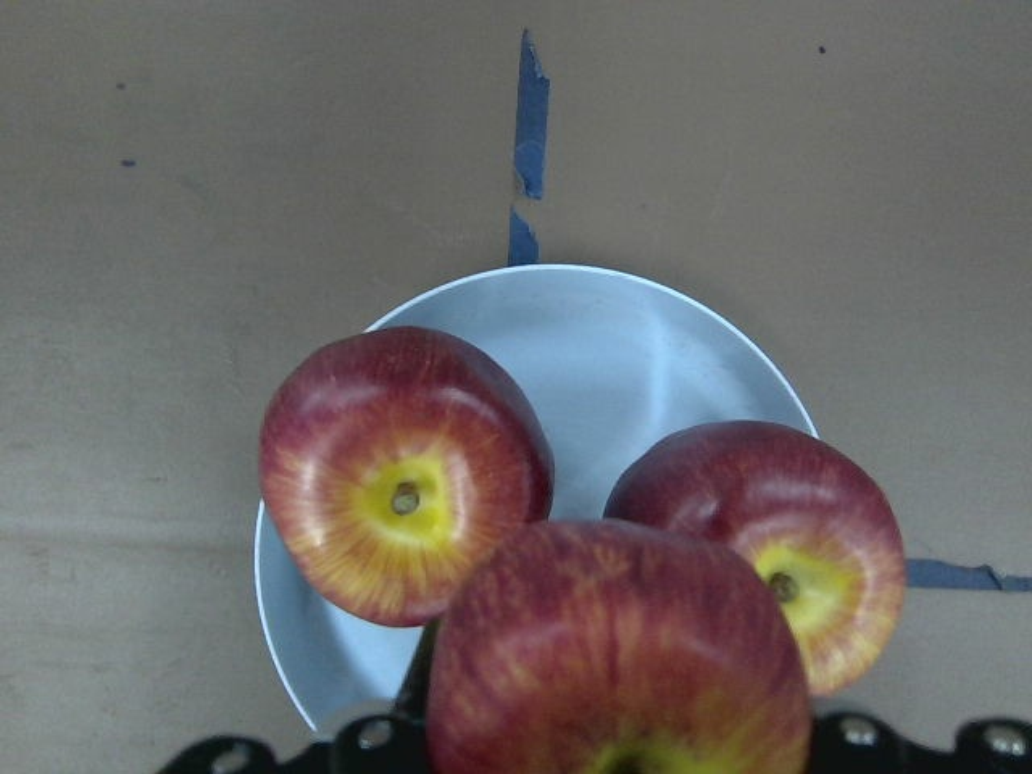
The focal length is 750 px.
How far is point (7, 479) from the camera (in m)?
0.241
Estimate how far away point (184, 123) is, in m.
0.236
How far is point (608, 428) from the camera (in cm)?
24.6
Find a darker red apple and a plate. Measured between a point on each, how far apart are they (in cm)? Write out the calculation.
Darker red apple: at (407, 458), depth ≈ 17.7 cm
Plate: at (621, 362), depth ≈ 24.3 cm
Difference across the image ≈ 6.5 cm
Depth difference = 24.3 - 17.7 = 6.6 cm
Straight-line distance = sqrt(difference across the image^2 + depth difference^2) = sqrt(6.5^2 + 6.6^2) = 9.3 cm
